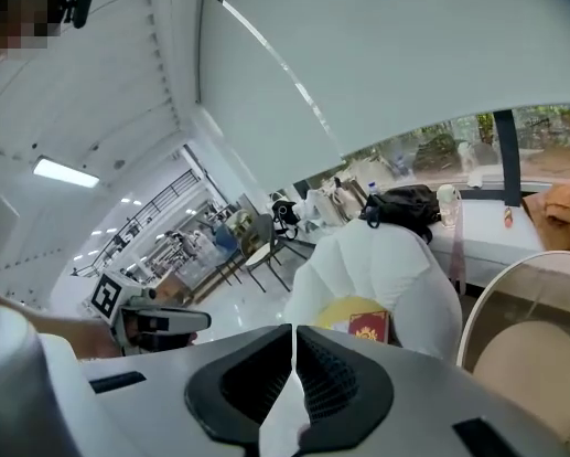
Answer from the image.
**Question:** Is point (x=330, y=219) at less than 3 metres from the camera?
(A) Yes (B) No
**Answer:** A

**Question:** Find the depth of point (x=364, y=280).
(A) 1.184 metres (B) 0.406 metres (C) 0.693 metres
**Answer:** C

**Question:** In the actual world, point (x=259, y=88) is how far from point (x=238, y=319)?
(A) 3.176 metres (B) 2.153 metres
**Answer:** B

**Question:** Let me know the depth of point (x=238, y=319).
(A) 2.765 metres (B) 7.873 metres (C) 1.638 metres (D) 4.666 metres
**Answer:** C

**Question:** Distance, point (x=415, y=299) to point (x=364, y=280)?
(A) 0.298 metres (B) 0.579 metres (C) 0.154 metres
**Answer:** A

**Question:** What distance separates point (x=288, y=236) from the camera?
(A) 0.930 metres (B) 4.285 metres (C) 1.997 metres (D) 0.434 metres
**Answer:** C

